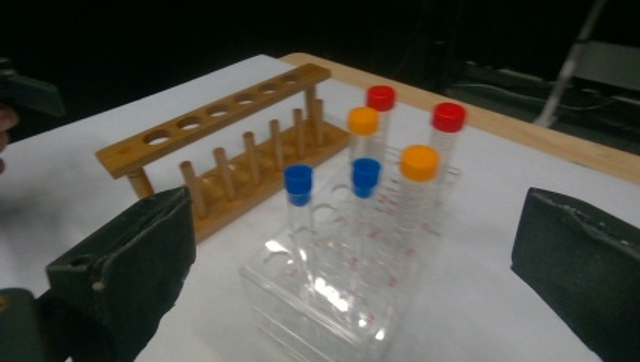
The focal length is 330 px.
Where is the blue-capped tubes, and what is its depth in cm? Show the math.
Location: (298, 181)
Edge pixels: (297, 165), (300, 272)
Size in pixels = sqrt((300 - 297)^2 + (272 - 165)^2) = 107 px
Real size ≈ 6.2 cm
Distance = focal length * real size / size in pixels = 330 * 6.2 / 107 = 19.1 cm
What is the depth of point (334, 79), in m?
0.598
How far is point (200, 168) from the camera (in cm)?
37.7
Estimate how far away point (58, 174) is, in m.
0.378
